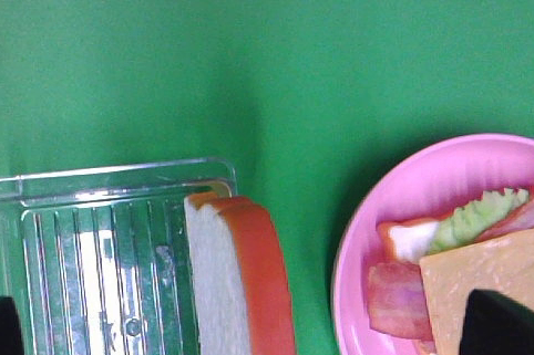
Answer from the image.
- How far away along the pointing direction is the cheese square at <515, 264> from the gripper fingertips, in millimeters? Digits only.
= 193
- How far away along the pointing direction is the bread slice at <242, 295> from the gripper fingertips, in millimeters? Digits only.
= 83
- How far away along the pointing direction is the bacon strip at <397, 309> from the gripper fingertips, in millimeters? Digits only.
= 182
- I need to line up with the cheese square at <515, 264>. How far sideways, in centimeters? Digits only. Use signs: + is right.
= 17
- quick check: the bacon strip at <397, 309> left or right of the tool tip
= right
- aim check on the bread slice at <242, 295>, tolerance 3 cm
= No
